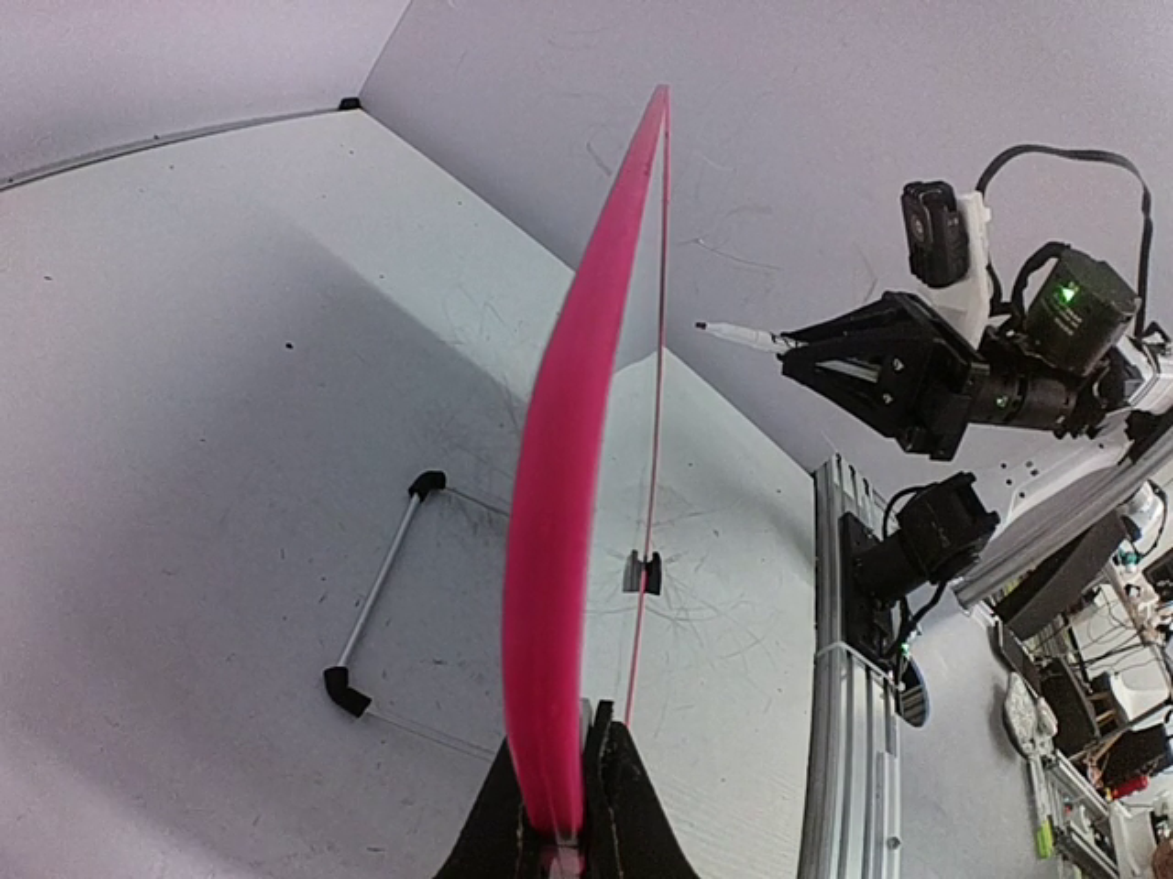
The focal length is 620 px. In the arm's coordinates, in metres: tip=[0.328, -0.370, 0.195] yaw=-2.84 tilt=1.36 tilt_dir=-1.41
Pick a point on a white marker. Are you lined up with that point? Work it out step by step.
White marker: pixel (783, 347)
Where the gripper would land if lowered vertically: (314, 859)
Offset right in the picture: about 0.138 m
Offset up in the picture: about 0.240 m
Picture right, in the arm's axes = (cos(yaw), sin(yaw)) = (cos(-2.84), sin(-2.84)) = (-0.955, -0.297)
Picture up, in the arm's axes = (-sin(yaw), cos(yaw)) = (0.297, -0.955)
Move = offset right * picture right + offset up * picture up = 0.138 * (-0.955, -0.297) + 0.240 * (0.297, -0.955) = (-0.061, -0.270) m
New position = tip + move = (0.328, -0.370) + (-0.061, -0.270) = (0.267, -0.640) m
Length of the move = sqrt((-0.061)^2 + (-0.270)^2) = 0.277 m
Lined up (within 0.02 m)? 0.277 >= 0.02, so no
